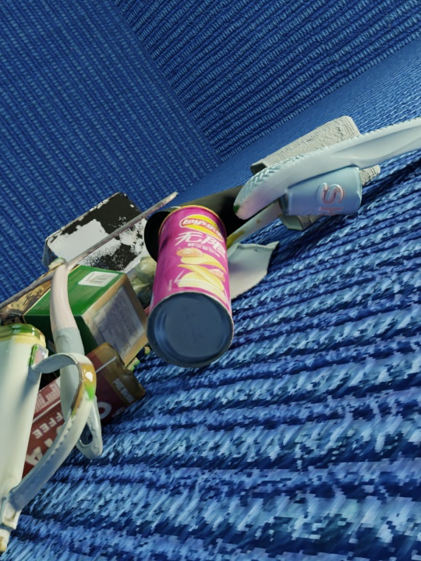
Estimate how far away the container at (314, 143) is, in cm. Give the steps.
Opposite edges: (301, 225), (380, 167)
Real size parallel to the image plane ≈ 11.4 cm
Size in the image = sqrt((380 - 301)^2 + (225 - 167)^2) = 98 px
Focal length ≈ 720 px
Distance from the camera = focal length * real size / size in the image = 720 * 11.4 / 98 = 83.8 cm
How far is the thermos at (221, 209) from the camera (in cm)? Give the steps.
Opposite edges: (147, 250), (247, 219)
Real size parallel to the image plane ≈ 13.2 cm
Size in the image = sqrt((247 - 147)^2 + (250 - 219)^2) = 105 px
Distance from the camera = focal length * real size / size in the image = 720 * 13.2 / 105 = 90.5 cm
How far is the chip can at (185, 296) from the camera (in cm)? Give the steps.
Opposite edges: (190, 205), (190, 367)
Real size parallel to the image plane ≈ 14.7 cm
Size in the image = 367 - 205 = 162 px
Distance from the camera = focal length * real size / size in the image = 720 * 14.7 / 162 = 65.3 cm
